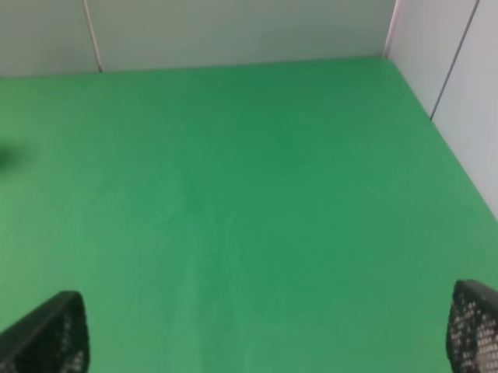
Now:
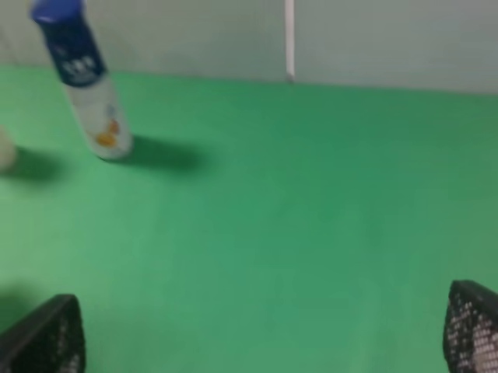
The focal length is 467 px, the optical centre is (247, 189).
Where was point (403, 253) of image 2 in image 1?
[219, 204]
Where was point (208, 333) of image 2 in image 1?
hidden
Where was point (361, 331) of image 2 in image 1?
[189, 277]
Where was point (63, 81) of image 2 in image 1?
out of view
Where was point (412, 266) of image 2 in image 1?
[228, 213]
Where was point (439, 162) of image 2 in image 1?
[240, 125]
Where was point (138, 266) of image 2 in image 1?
out of view
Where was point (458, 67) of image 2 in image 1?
[244, 44]
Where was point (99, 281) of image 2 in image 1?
out of view
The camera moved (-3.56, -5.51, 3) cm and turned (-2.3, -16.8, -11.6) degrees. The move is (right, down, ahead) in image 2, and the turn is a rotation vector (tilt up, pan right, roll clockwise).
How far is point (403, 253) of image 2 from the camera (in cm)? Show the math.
Match in image 1: (219, 204)
Lens distortion: small
With the camera's turn undone = (219, 204) rotated by (2.3, 16.8, 11.6) degrees = (356, 193)
Shift in y = 193 - 253 = -60 px
Pixels from centre = 193 - 189 = 4 px
Depth = (focal length * move down - pixels from centre * move ahead) / shift = (467 * (-5.51) - 4 * 3) / (-60) = (-2573.17 - 12) / (-60) = -2585.17 / (-60) = 43.1 cm
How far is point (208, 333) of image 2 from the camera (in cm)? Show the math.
Match in image 1: hidden, so can't triangulate
Depth by eye: about 39.2 cm
